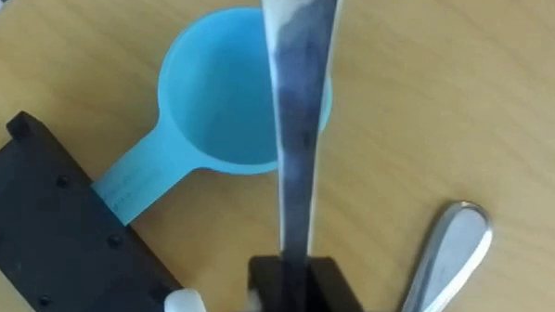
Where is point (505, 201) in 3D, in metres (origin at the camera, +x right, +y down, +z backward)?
(0.105, 0.022, -0.337)

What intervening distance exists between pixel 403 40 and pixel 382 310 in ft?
0.423

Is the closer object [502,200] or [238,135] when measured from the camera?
[238,135]

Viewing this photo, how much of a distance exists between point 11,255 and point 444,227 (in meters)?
0.193

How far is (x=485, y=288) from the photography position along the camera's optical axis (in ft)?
1.069

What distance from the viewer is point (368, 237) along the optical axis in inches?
12.66

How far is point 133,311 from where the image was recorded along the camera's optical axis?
0.273m

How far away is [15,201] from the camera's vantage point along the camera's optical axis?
0.245m

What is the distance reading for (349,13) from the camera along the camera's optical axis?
34.2cm

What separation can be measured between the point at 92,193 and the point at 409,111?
16.0 centimetres

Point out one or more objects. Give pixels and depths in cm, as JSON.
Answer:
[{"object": "spoon handle", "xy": [301, 44], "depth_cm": 16.4}]

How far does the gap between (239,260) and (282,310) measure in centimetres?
17.2

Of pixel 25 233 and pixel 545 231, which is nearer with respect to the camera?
pixel 25 233

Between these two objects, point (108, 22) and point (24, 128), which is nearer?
point (24, 128)

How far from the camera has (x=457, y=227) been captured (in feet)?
1.065

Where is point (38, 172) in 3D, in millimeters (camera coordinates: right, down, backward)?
(-90, 6, -248)

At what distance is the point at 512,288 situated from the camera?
32.8 centimetres

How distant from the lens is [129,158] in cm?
27.1
